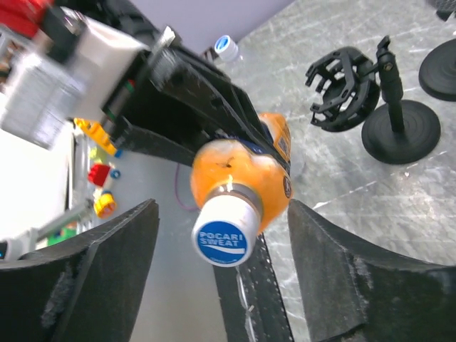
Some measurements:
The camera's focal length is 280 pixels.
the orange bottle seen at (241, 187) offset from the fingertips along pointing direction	7 mm
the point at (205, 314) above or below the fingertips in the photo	below
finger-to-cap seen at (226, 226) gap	24 mm
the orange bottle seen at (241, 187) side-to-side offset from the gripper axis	right by 9 mm
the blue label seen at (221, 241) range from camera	130 mm
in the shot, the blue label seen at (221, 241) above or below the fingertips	below
